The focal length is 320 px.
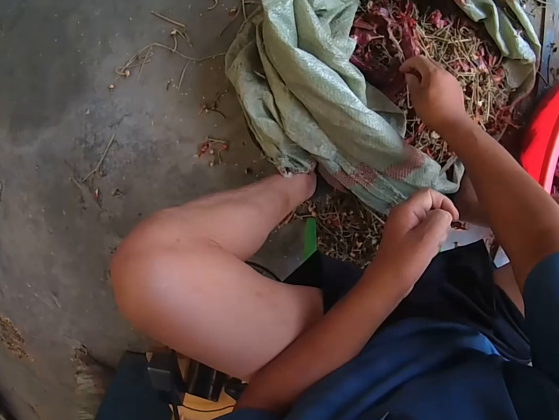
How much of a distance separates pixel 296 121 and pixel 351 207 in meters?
0.299

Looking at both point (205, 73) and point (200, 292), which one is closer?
point (200, 292)

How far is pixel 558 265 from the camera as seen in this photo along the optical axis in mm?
224

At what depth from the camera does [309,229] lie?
751mm

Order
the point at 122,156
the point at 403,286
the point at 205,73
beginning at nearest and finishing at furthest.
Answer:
the point at 403,286, the point at 205,73, the point at 122,156

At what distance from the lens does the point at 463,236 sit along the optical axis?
2.550 ft

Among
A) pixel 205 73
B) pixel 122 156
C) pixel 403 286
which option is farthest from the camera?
pixel 122 156

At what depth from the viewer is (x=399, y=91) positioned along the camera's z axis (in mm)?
524

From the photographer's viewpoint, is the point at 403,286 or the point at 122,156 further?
the point at 122,156

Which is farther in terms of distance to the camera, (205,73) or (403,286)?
(205,73)

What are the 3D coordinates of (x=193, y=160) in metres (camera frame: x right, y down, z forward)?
(-0.202, -0.112, 0.717)

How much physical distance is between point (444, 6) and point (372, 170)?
403 mm

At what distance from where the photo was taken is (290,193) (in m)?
0.556

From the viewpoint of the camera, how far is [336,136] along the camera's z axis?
48.8 cm

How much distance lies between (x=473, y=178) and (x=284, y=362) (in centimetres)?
34.1

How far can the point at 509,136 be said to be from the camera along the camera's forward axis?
2.048 feet

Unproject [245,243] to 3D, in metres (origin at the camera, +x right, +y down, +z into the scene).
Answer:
(-0.047, 0.045, 0.429)

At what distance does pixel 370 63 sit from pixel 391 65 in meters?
0.056

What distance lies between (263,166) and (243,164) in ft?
0.149

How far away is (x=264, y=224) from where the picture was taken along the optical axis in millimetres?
475

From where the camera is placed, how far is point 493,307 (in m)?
0.373

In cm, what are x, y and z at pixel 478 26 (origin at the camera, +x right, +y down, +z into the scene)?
(40.7, -40.6, 50.4)

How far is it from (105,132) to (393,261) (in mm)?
722
